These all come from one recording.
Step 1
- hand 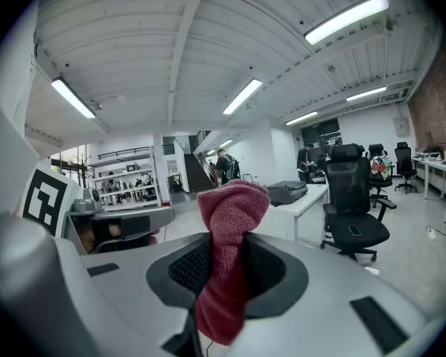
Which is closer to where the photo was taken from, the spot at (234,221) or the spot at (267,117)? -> The spot at (234,221)
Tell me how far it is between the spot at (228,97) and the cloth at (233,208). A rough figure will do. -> 3.2 metres
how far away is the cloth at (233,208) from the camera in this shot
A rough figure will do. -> 0.1 metres
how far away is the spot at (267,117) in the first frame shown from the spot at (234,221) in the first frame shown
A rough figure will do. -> 4.7 metres
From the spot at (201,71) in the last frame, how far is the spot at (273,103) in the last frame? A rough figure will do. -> 2.4 metres
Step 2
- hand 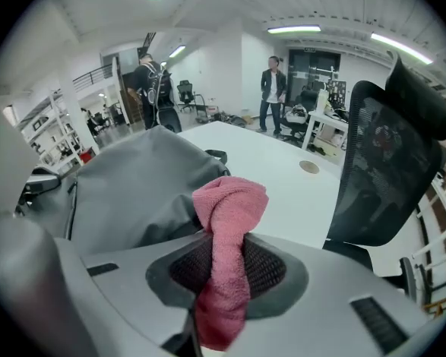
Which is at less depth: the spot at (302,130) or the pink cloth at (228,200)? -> The pink cloth at (228,200)
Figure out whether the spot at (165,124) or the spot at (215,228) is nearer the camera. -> The spot at (215,228)
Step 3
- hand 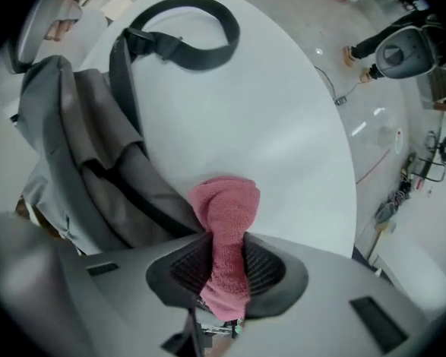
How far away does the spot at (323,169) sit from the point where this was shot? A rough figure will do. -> 0.1 metres
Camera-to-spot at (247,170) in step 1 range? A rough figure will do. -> 5.3 metres
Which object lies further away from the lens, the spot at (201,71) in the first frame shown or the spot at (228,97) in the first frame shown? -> The spot at (228,97) in the first frame shown
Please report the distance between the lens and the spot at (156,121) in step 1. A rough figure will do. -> 3.1 metres
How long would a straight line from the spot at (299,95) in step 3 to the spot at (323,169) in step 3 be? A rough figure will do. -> 0.1 metres
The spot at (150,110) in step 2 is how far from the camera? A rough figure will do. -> 1.1 metres
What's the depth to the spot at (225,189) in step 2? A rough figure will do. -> 0.1 metres
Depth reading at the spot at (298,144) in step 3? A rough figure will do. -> 0.1 metres
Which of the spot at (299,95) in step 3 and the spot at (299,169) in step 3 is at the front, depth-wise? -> The spot at (299,95) in step 3
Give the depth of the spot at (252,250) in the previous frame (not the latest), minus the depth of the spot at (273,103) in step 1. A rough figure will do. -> -2.9 metres
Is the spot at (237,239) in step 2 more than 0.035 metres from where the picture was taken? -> Yes
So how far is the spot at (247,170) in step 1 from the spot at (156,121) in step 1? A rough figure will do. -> 4.1 metres
